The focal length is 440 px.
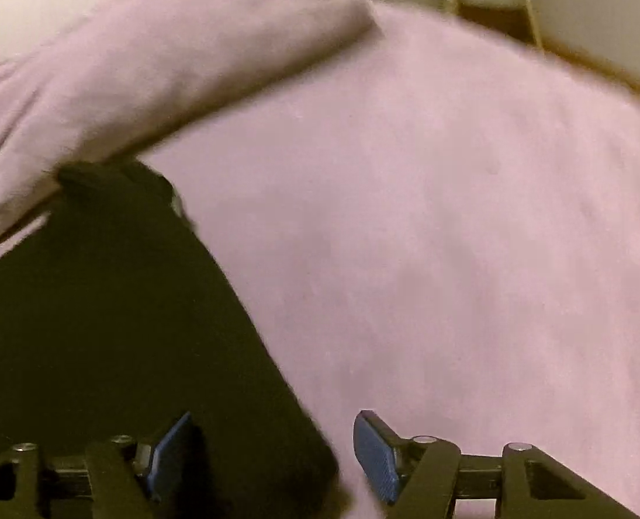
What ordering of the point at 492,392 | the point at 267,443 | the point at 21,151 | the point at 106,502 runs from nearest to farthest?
1. the point at 106,502
2. the point at 267,443
3. the point at 492,392
4. the point at 21,151

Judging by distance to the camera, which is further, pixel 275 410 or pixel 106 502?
pixel 275 410

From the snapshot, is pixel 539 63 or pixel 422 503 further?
pixel 539 63

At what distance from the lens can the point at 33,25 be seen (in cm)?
137.7

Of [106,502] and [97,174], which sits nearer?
[106,502]

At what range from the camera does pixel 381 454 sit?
10.0cm

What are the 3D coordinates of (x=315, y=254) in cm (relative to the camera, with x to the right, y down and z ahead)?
(-0.3, -0.3, 24.2)

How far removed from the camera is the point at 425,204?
257 millimetres

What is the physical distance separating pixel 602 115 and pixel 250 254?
1.052 ft

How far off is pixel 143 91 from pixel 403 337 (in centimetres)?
35.6

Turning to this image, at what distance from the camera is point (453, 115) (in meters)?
0.34

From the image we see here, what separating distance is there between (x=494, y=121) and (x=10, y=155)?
459mm

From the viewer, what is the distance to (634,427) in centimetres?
13.7

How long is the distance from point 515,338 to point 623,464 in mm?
75

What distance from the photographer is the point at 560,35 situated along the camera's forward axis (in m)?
1.50

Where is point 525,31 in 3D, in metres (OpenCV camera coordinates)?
(0.953, -1.073, 1.655)

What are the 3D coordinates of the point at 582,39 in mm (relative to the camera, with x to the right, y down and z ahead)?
(1110, -959, 1423)

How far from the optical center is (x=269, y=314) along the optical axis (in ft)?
0.71

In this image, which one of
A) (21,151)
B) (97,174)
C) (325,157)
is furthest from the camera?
(21,151)

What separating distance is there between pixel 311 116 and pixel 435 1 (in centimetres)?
168.8

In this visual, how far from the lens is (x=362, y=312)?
0.21m

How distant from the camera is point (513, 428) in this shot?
15.0cm

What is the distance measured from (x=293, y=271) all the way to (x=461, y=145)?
16.2 centimetres
